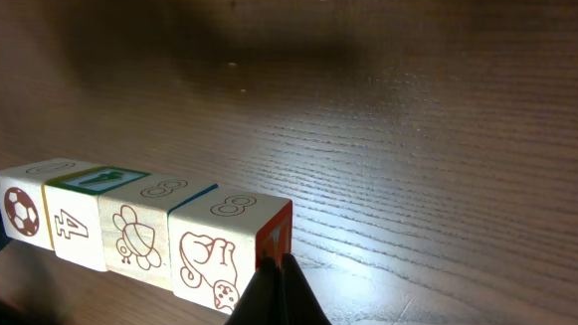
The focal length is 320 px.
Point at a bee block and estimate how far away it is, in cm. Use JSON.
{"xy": [136, 205], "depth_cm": 10.9}
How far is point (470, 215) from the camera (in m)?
0.173
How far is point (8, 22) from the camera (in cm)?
26.6
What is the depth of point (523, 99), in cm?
15.1
